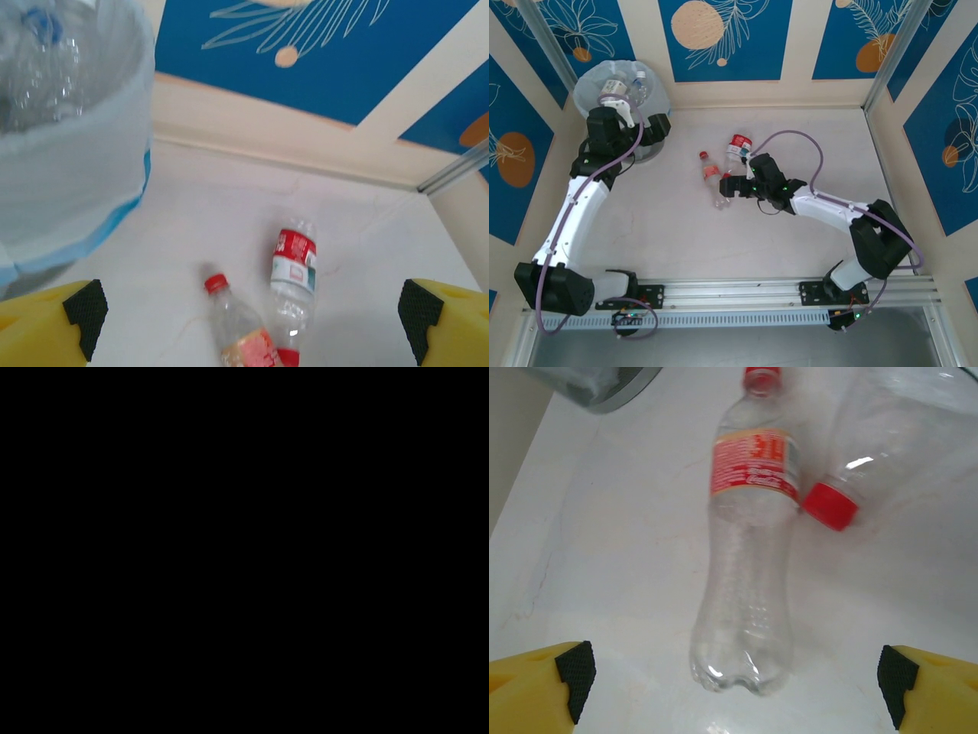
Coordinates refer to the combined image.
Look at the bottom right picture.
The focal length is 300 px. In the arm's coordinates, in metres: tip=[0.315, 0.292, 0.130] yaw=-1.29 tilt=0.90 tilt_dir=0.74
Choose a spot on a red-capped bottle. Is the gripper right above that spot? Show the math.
Red-capped bottle: at (750, 558)
Spot straight below the gripper: (823, 652)
Error right in the image ≈ -0.031 m
Error up in the image ≈ 0.055 m
Image right, in the arm's axes = (cos(yaw), sin(yaw)) = (cos(-1.29), sin(-1.29)) = (0.277, -0.961)
Image up, in the arm's axes = (-sin(yaw), cos(yaw)) = (0.961, 0.277)
Move = error right * image right + error up * image up = -0.031 * (0.277, -0.961) + 0.055 * (0.961, 0.277) = (0.044, 0.045) m
New position = tip + move = (0.315, 0.292) + (0.044, 0.045) = (0.359, 0.337) m
Length of the move = sqrt(0.044^2 + 0.045^2) = 0.063 m
Lined up (within 0.02 m)? 0.063 >= 0.02, so no
